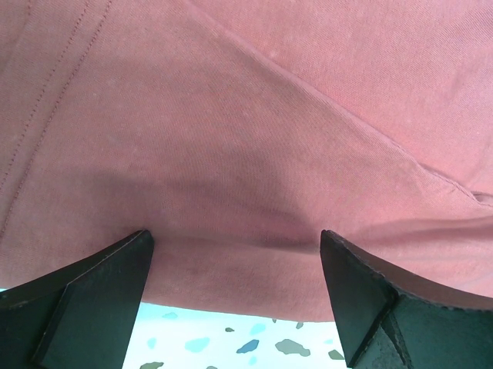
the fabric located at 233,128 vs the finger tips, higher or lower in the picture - Higher.
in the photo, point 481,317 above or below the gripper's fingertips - Below.
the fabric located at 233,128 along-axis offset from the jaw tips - 3.6 cm.
